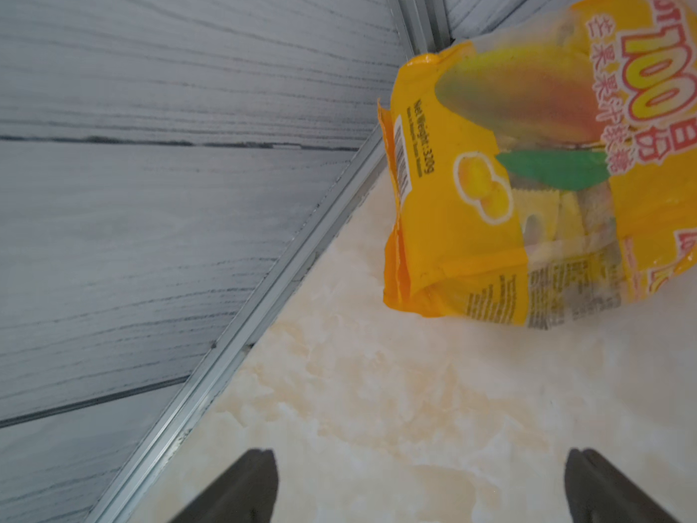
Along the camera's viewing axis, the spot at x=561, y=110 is 14.1 centimetres out.
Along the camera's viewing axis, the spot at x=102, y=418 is 28.7 centimetres out.
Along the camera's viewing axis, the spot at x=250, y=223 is 29.3 centimetres out.
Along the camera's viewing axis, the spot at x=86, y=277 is 23.4 centimetres out.
